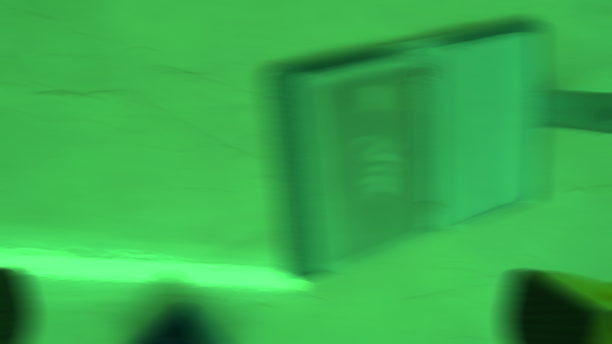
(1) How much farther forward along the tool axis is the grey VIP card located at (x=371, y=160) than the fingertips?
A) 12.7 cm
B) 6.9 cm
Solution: A) 12.7 cm
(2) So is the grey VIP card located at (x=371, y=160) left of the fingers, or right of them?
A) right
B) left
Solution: A) right
